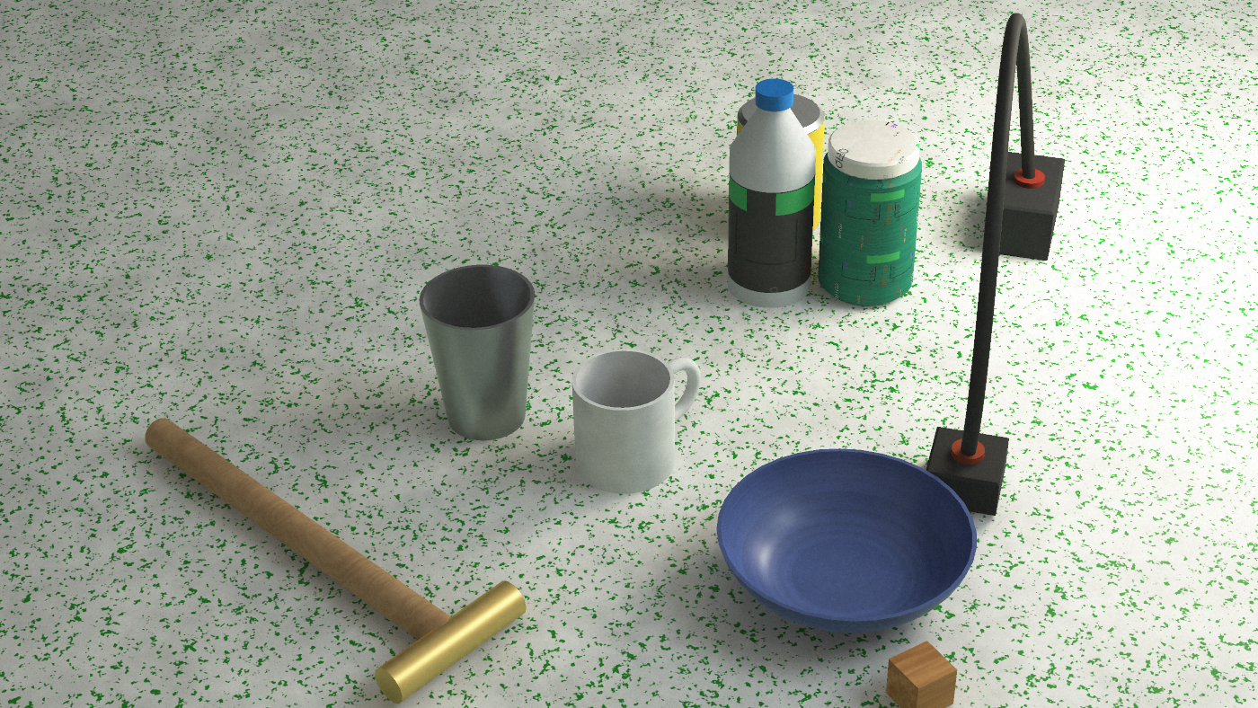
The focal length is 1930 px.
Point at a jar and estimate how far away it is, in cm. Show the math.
Location: (869, 212)
Edge pixels: (865, 306), (874, 121)
Size in pixels = sqrt((874 - 865)**2 + (306 - 121)**2) = 185 px
Actual size ~ 15.1 cm
Distance from the camera = focal length * actual size / size in pixels = 1930 * 15.1 / 185 = 157.5 cm
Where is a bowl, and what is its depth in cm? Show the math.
Location: (846, 539)
Edge pixels: (717, 532), (975, 549)
Size in pixels = sqrt((975 - 717)**2 + (549 - 532)**2) = 259 px
Actual size ~ 17.4 cm
Distance from the camera = focal length * actual size / size in pixels = 1930 * 17.4 / 259 = 129.7 cm
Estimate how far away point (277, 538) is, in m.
1.361
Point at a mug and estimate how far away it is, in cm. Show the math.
Location: (629, 433)
Edge pixels: (617, 492), (641, 350)
Size in pixels = sqrt((641 - 617)**2 + (492 - 350)**2) = 144 px
Actual size ~ 10.6 cm
Distance from the camera = focal length * actual size / size in pixels = 1930 * 10.6 / 144 = 142.1 cm
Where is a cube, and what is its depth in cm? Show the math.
Location: (921, 678)
Edge pixels: (888, 674), (956, 674)
Size in pixels = 956 - 888 = 68 px
Actual size ~ 4.3 cm
Distance from the camera = focal length * actual size / size in pixels = 1930 * 4.3 / 68 = 122.0 cm
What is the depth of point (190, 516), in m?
1.394
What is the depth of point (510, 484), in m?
1.416
